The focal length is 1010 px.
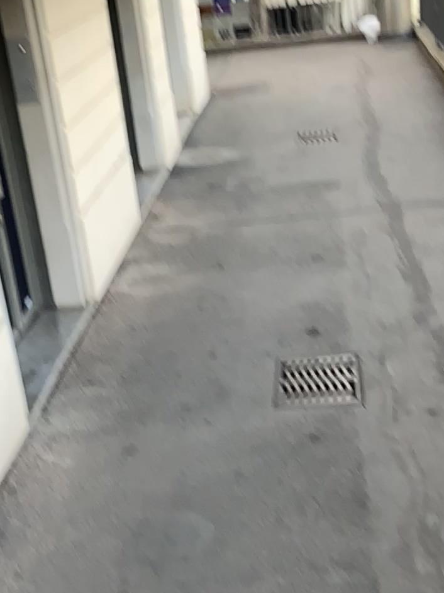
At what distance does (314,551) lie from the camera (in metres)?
3.68

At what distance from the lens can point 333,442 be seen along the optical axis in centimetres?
441

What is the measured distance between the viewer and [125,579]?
361 centimetres

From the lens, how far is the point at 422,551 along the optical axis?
3617mm

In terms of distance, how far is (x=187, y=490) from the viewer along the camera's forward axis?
417 cm

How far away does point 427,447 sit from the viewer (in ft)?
14.0

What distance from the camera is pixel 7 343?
4.82 metres

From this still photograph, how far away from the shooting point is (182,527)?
3907 millimetres
